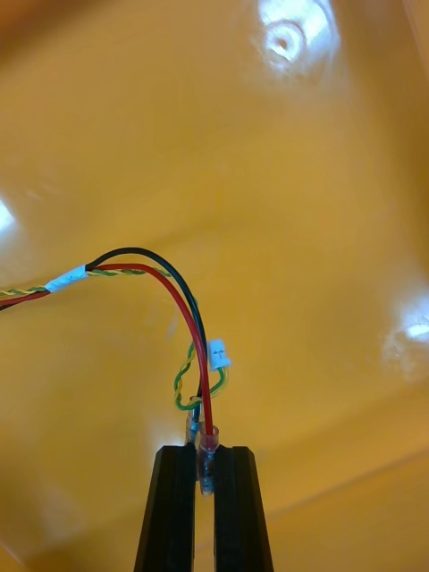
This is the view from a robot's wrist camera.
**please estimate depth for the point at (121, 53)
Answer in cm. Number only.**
13.5

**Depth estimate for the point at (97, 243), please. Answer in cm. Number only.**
15.5

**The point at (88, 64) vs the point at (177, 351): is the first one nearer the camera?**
yes

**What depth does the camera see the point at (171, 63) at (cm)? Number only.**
13.6

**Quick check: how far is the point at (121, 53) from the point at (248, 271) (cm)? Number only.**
10.1

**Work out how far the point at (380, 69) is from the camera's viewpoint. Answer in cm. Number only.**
13.7

